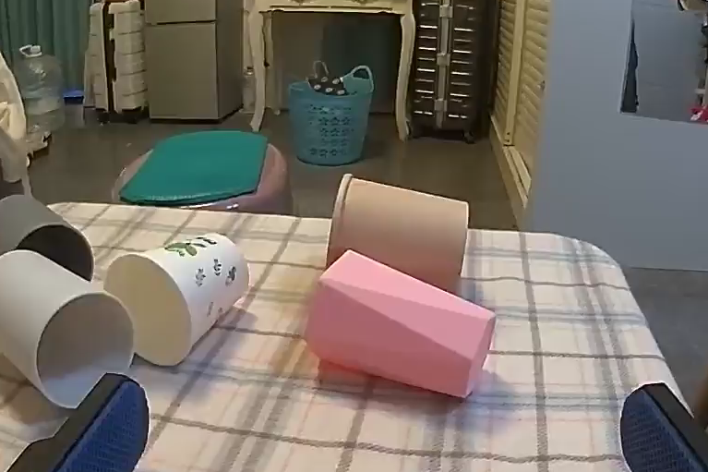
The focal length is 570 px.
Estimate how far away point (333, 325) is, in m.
0.31
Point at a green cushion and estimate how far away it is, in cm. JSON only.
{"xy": [210, 165], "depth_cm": 79.9}
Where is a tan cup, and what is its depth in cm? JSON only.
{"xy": [411, 232], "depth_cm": 36.7}
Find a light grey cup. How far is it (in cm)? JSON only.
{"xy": [16, 223], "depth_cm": 35.3}
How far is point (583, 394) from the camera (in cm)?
31.6
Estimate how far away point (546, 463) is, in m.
0.27
